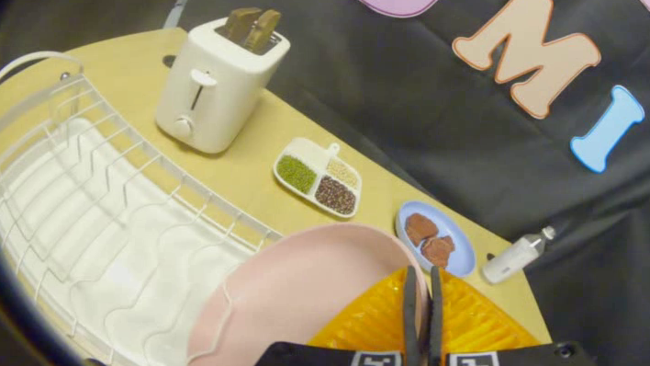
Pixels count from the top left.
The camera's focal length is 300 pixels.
How far is the spot at (503, 162) located from the spot at (288, 112)? [m]
Answer:
I'd say 0.58 meters.
Let me check the distance from the spot at (546, 48) to the spot at (604, 200). [m]
Answer:
Looks like 0.63 meters.
Please report the distance between the lens and the spot at (288, 112). [m]
Answer:
I'd estimate 0.66 meters.
